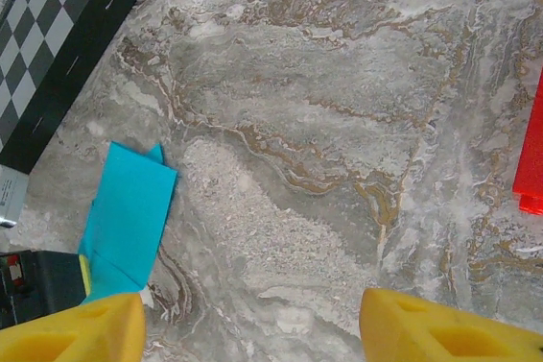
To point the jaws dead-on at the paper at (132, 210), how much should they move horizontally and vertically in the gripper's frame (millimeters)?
left: 98 mm; down: 96 mm
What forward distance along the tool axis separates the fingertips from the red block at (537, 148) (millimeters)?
60 mm
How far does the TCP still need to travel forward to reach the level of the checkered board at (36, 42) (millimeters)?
349 mm
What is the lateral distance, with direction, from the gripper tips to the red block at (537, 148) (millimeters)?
right: 109 mm
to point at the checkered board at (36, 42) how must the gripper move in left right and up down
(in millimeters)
left: 227 mm; up: 23 mm
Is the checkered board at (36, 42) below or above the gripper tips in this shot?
above
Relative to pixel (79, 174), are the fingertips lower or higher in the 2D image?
lower
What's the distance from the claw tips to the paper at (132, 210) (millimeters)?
244 mm
